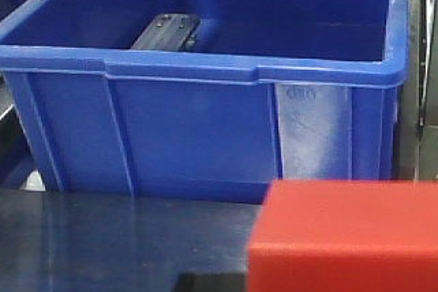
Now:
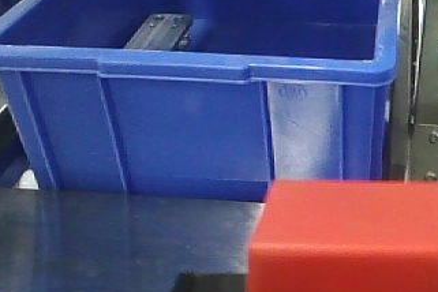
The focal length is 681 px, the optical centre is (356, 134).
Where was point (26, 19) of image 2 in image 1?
[32, 20]
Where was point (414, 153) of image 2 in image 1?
[423, 155]
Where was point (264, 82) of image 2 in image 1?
[272, 84]
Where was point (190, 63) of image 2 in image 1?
[197, 64]
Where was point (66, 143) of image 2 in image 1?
[72, 145]
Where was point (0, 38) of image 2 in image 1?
[7, 39]
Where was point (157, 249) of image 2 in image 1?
[164, 252]
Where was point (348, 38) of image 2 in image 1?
[357, 39]
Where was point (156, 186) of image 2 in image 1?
[163, 188]
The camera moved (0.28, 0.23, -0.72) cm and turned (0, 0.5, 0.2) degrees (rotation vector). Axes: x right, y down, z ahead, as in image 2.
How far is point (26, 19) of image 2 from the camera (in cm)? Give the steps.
In image 1: (32, 20)
Lens distortion: too large to triangulate
Depth ≈ 61.9 cm
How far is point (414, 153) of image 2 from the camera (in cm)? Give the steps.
In image 1: (423, 155)
Lens distortion: small
With the camera's turn undone = (423, 155) rotated by (0, -0.5, -0.2) degrees = (417, 155)
Shift in x = 417 − 414 = 3 px, too small to triangulate
Depth ≈ 71.5 cm
